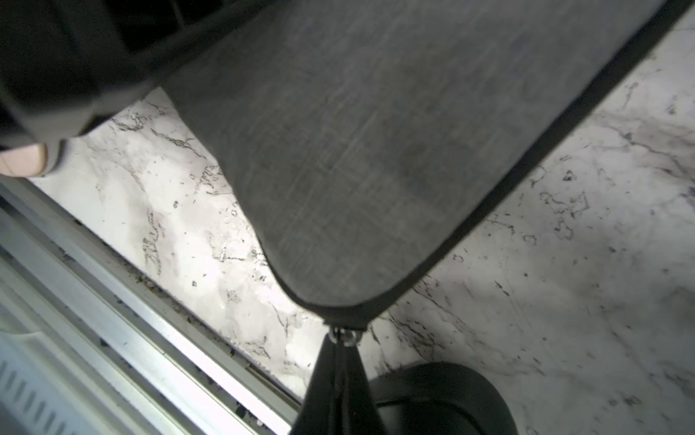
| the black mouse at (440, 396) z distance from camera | 108 millimetres |
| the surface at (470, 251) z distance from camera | 130 millimetres |
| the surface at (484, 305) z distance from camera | 128 millimetres |
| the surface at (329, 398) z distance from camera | 65 millimetres |
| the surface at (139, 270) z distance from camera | 172 millimetres |
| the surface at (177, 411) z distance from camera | 161 millimetres |
